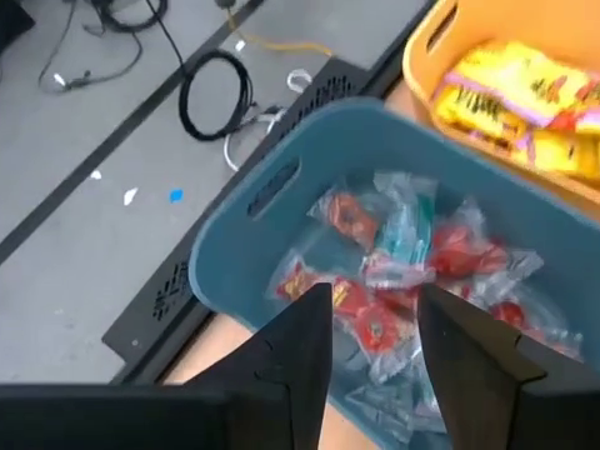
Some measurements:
Ignoring sideways offset, the bin seen at [238, 238] is ahead of the fingertips along the tool axis by 11.2 centimetres.
To bring the tool in line with the bin seen at [238, 238], nudge it left.
